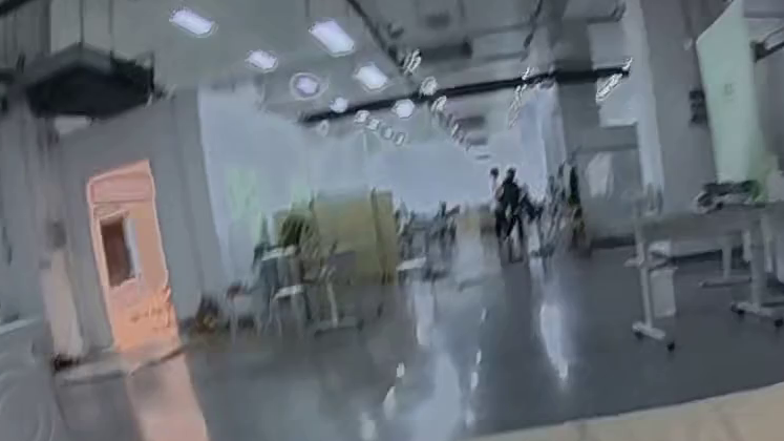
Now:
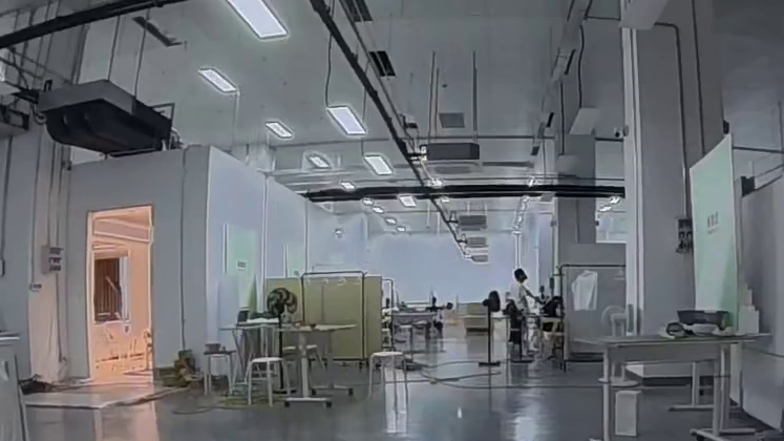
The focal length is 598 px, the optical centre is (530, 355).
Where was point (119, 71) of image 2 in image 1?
[91, 32]
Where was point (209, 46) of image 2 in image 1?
out of view
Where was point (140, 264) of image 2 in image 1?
[145, 220]
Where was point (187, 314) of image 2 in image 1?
[201, 260]
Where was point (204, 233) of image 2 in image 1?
[204, 175]
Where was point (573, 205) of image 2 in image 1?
[573, 90]
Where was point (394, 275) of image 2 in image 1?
[400, 187]
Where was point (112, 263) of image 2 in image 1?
[117, 225]
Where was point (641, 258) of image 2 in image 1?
[656, 136]
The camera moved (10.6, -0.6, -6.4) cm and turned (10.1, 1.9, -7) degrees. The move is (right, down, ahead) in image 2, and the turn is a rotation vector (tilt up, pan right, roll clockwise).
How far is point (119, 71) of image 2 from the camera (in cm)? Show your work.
Match in image 1: (91, 32)
Lens distortion: too large to triangulate
Depth ≈ 573.5 cm
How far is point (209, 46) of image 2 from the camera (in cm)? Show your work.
Match in image 1: out of view, so can't triangulate
Depth ≈ 639.3 cm
